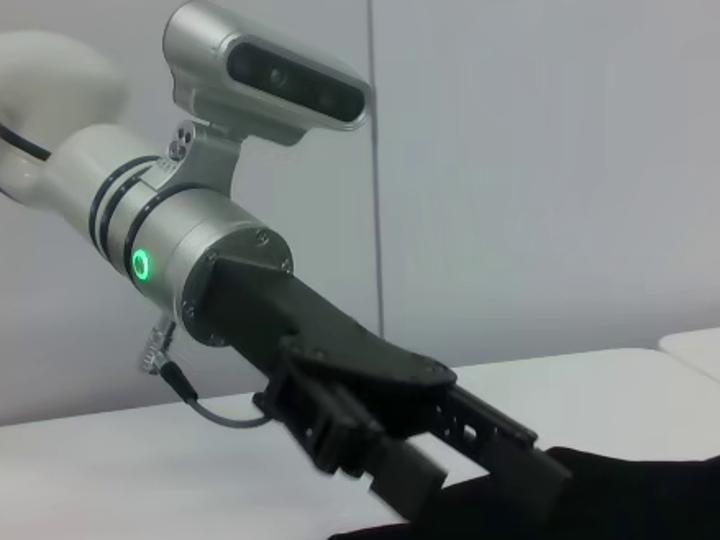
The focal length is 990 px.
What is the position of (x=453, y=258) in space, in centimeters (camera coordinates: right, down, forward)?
(8.0, -1.0, 85.1)

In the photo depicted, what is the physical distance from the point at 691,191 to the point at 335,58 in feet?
1.081

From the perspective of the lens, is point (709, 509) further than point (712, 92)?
No

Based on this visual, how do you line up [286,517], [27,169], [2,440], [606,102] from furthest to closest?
[606,102] → [2,440] → [286,517] → [27,169]

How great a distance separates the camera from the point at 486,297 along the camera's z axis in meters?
0.866

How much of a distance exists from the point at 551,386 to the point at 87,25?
1.447 ft

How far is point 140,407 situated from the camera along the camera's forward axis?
0.756m

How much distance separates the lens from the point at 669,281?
2.922 feet

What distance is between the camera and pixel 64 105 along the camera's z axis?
503 millimetres

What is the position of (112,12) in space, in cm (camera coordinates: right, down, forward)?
(-18.6, -19.4, 73.7)

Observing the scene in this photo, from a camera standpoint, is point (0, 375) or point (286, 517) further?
point (0, 375)

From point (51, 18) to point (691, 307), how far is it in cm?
59.1

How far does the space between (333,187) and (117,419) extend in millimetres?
252

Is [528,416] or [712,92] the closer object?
[528,416]

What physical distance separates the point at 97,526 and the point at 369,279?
13.28 inches

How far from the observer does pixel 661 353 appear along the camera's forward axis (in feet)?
2.696

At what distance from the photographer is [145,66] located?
0.755 metres

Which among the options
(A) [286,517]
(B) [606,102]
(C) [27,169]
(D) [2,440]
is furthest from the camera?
(B) [606,102]

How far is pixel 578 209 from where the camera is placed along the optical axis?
856mm

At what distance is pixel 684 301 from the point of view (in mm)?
899

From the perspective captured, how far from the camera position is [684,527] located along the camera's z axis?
1.808 feet

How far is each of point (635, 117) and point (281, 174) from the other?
29.9 cm

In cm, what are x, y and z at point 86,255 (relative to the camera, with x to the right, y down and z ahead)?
(-21.7, -1.2, 77.8)
